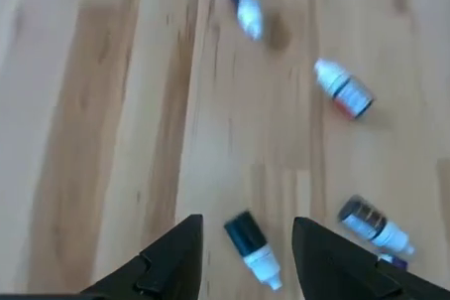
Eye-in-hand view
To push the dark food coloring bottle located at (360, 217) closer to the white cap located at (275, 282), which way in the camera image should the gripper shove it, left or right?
Left
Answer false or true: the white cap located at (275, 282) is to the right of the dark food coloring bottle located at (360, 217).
False
